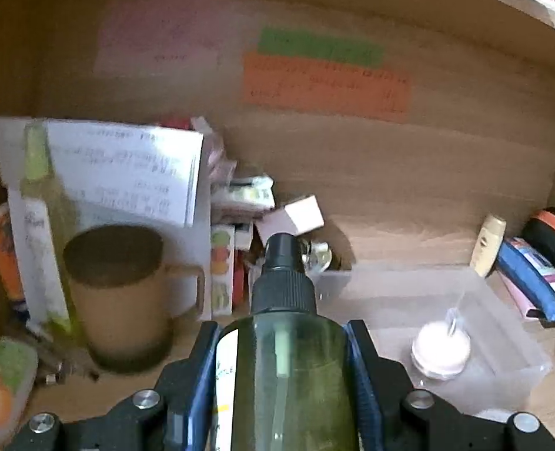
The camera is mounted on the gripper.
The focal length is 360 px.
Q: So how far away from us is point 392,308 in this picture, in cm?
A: 38.1
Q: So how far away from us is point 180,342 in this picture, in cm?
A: 34.4
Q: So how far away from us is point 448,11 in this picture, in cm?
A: 26.3
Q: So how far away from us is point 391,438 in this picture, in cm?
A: 6.5
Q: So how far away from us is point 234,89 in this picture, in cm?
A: 39.4
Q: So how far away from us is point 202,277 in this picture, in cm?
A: 31.5
